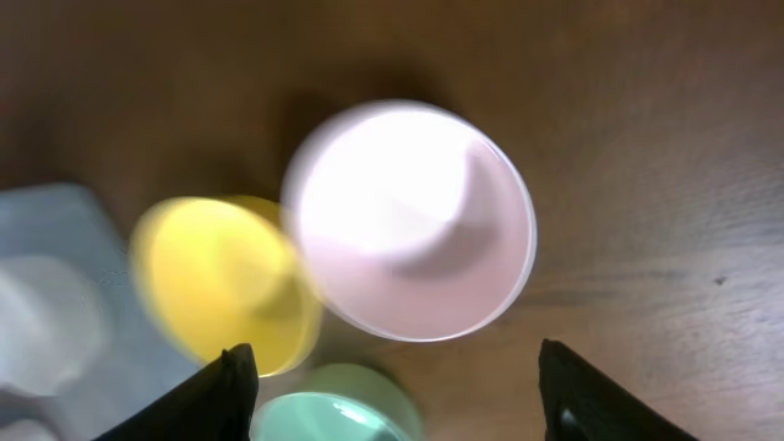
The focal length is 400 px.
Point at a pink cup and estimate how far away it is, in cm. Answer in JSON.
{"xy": [409, 222], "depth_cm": 25.0}
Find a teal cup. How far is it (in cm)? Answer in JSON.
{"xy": [331, 415], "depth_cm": 31.9}
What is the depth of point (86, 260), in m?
0.352
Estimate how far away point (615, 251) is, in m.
0.222
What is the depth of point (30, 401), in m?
0.450
